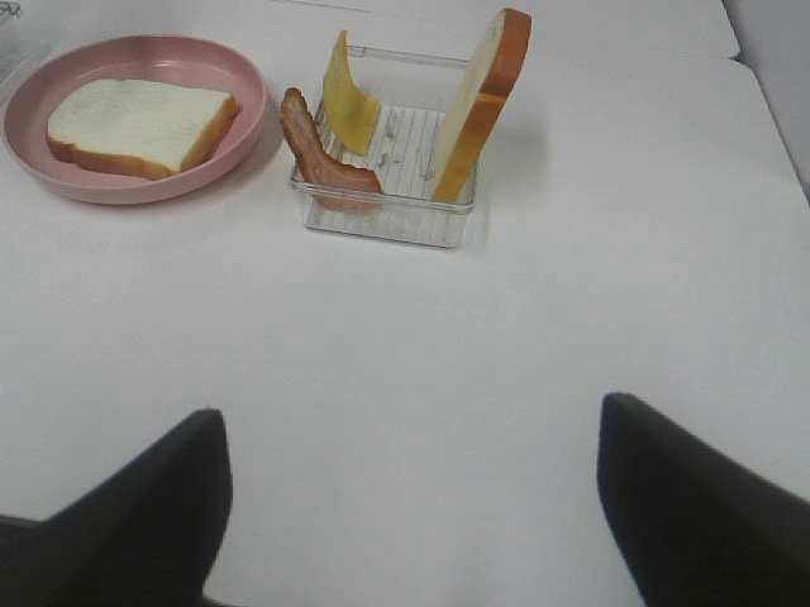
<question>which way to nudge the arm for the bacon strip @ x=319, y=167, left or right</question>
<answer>Left.</answer>
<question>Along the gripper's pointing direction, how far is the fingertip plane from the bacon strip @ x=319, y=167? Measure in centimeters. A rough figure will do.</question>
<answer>~36 centimeters.</answer>
